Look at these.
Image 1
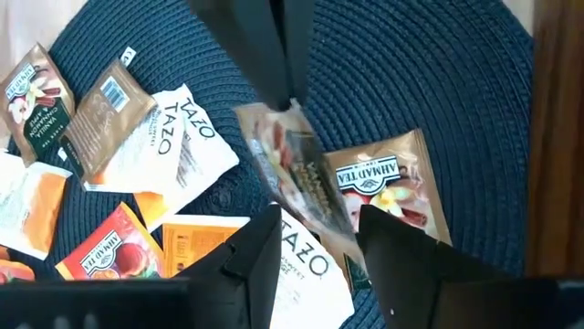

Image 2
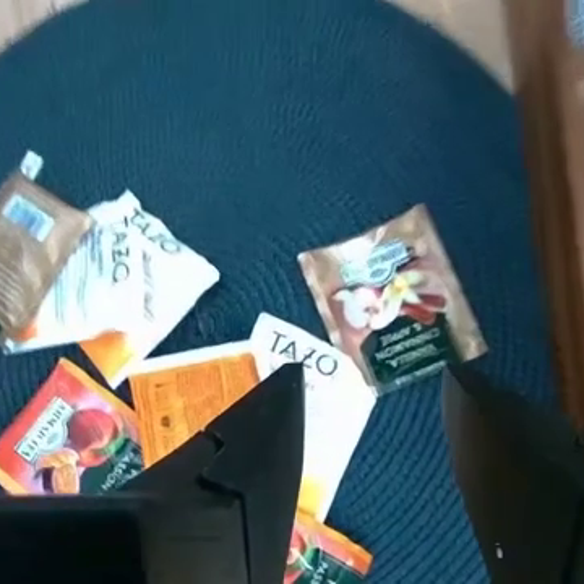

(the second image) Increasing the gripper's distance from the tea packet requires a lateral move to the left.
